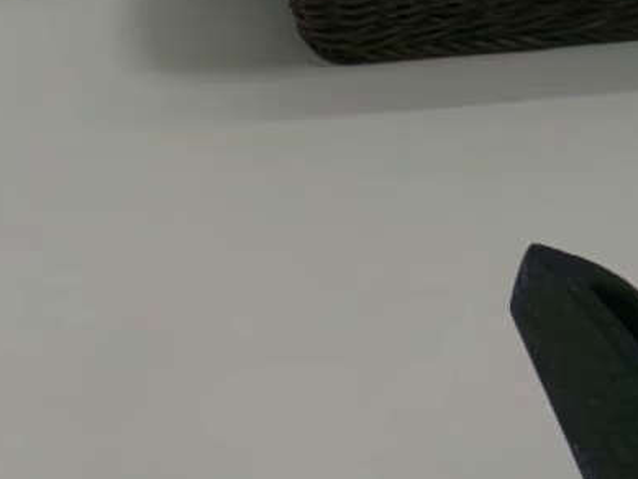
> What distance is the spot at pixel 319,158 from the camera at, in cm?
42.9
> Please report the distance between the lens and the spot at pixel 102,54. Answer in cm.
53.2
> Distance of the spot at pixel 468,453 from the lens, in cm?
29.1
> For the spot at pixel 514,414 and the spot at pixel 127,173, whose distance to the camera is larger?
spot at pixel 127,173
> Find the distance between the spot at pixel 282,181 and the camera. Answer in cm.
41.5
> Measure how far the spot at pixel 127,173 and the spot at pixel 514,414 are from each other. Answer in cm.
19.0
